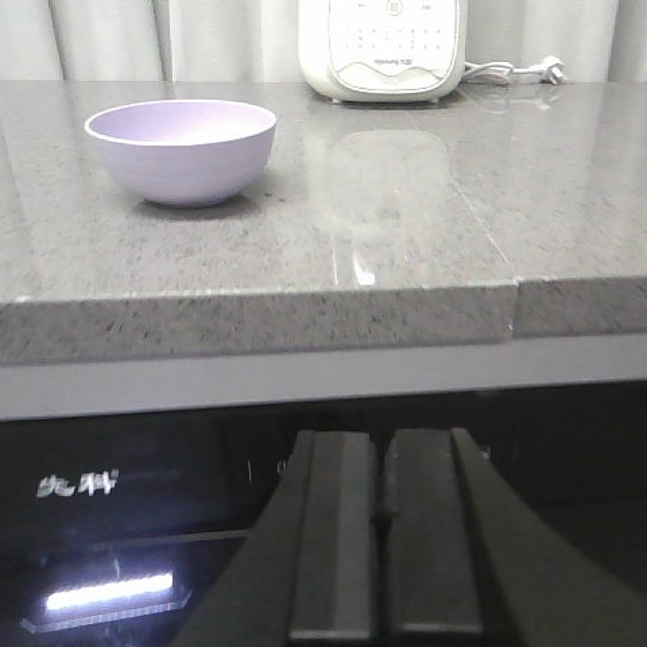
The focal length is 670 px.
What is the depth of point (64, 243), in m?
0.438
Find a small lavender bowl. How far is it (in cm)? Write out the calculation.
Pixel: (179, 151)
Endpoints: (100, 153), (268, 153)
Span in pixels = 268 - 100 = 168 px
Actual span ~ 11.4 cm
Distance = focal length * actual span / span in pixels = 670 * 11.4 / 168 = 45.5 cm
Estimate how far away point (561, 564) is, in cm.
7.8
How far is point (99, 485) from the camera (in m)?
0.451
